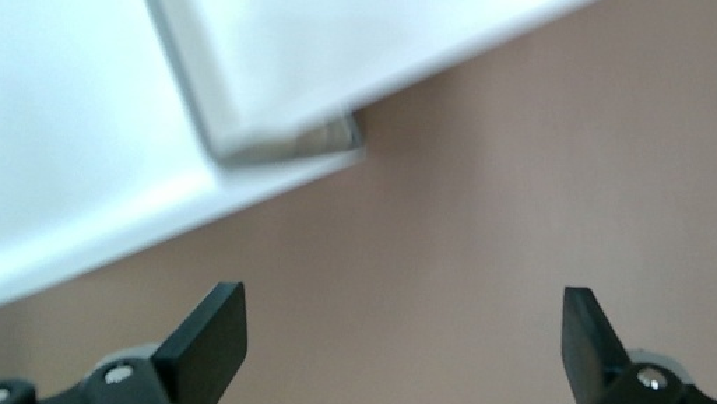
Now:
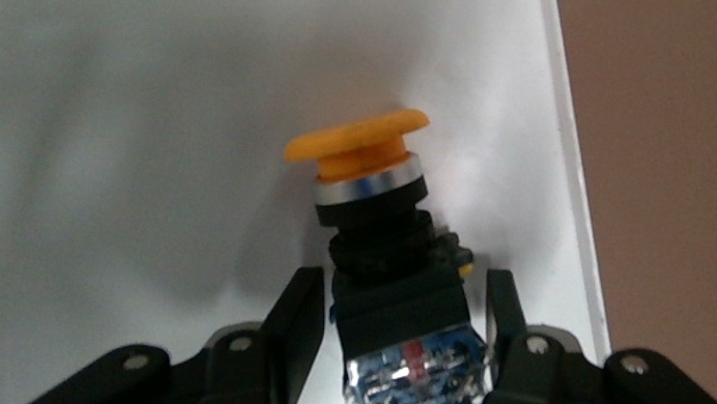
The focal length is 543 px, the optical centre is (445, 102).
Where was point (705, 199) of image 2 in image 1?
out of view
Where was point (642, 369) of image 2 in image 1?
on the gripper
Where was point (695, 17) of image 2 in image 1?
out of view
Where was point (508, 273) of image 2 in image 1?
on the gripper
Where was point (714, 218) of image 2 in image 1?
out of view
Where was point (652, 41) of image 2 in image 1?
out of view
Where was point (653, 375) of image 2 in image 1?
on the gripper
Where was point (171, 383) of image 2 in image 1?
on the gripper
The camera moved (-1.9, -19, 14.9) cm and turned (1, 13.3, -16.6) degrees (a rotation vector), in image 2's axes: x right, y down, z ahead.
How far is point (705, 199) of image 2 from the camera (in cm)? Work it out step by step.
In image 1: out of view, so can't triangulate
Estimated depth ≈ 39.3 cm
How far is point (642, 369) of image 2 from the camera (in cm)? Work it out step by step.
In image 1: it moves with the camera, so can't triangulate
Estimated depth ≈ 10.4 cm
